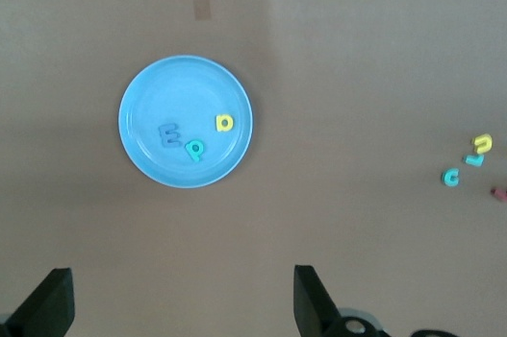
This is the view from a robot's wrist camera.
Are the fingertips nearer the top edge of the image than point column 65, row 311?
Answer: Yes.
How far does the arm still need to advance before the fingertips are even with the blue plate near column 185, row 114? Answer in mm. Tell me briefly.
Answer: 406 mm or so.
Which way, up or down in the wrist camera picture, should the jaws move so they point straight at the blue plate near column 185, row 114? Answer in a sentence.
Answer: I'd say up.
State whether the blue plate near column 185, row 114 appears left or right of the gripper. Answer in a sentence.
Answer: For the blue plate near column 185, row 114, it's left.
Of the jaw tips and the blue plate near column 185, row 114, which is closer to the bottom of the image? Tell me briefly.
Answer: The jaw tips are nearer the bottom of the image than the blue plate near column 185, row 114.
